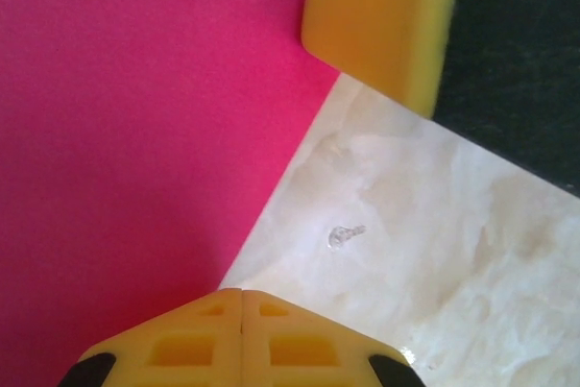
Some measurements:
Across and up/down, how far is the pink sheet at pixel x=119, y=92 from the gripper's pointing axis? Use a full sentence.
The gripper should go 24 millimeters to the left and 49 millimeters up.
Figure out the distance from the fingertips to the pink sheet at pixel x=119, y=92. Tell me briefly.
The gap is 55 millimeters.
